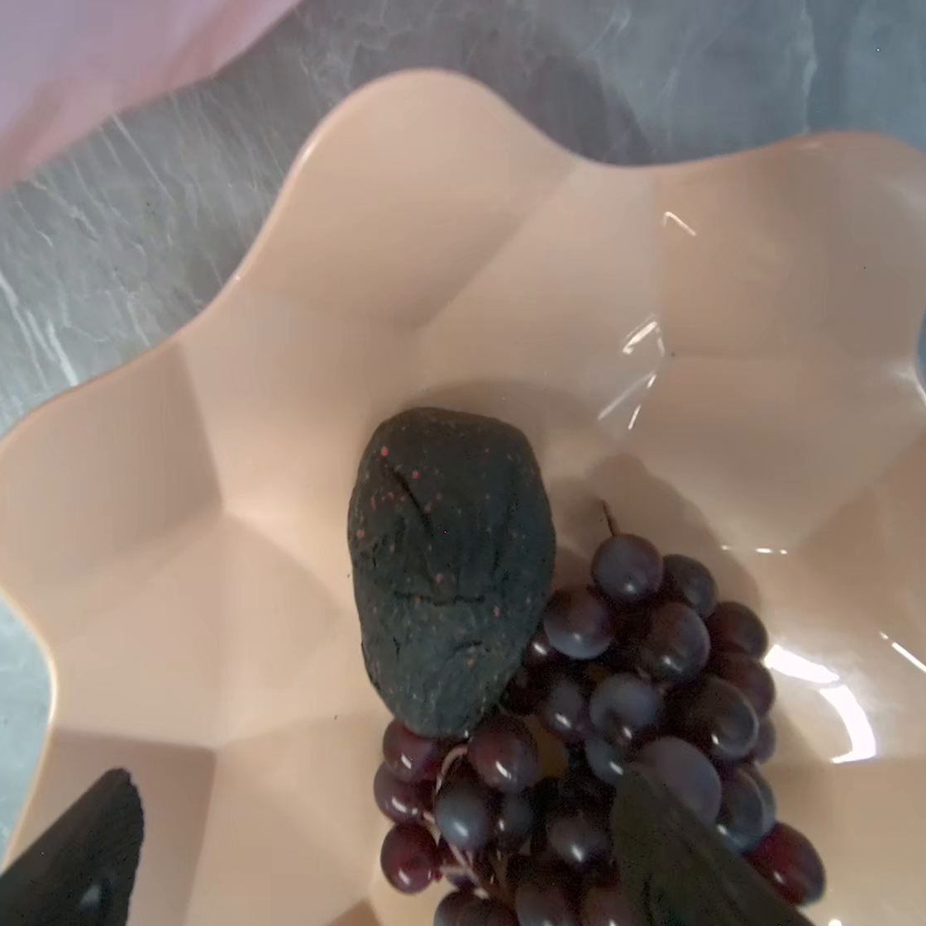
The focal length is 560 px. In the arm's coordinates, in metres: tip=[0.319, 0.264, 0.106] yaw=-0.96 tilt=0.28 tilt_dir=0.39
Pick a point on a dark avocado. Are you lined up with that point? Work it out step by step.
Dark avocado: pixel (444, 567)
Going straight down, the gripper lands at: (367, 655)
Offset right in the image: about 0.017 m
Offset up in the image: about 0.026 m
Image right, in the arm's axes = (cos(yaw), sin(yaw)) = (cos(-0.96), sin(-0.96)) = (0.574, -0.819)
Image up, in the arm's axes = (-sin(yaw), cos(yaw)) = (0.819, 0.574)
Move = offset right * image right + offset up * image up = 0.017 * (0.574, -0.819) + 0.026 * (0.819, 0.574) = (0.031, 0.001) m
Target = tip + move = (0.319, 0.264) + (0.031, 0.001) = (0.350, 0.265) m
Distance to move = sqrt(0.031^2 + 0.001^2) = 0.031 m
Lined up (within 0.02 m)? 0.031 >= 0.02, so no
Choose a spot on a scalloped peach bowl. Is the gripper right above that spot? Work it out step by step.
Scalloped peach bowl: pixel (727, 300)
Going straight down, the gripper lands at: (367, 655)
Offset right in the image: about 0.086 m
Offset up in the image: about 0.081 m
Image right, in the arm's axes = (cos(yaw), sin(yaw)) = (cos(-0.96), sin(-0.96)) = (0.574, -0.819)
Image up, in the arm's axes = (-sin(yaw), cos(yaw)) = (0.819, 0.574)
Move = offset right * image right + offset up * image up = 0.086 * (0.574, -0.819) + 0.081 * (0.819, 0.574) = (0.116, -0.024) m
Target = tip + move = (0.319, 0.264) + (0.116, -0.024) = (0.435, 0.240) m
Distance to move = sqrt(0.116^2 + (-0.024)^2) = 0.118 m
Lined up (within 0.02 m)? 0.118 >= 0.02, so no
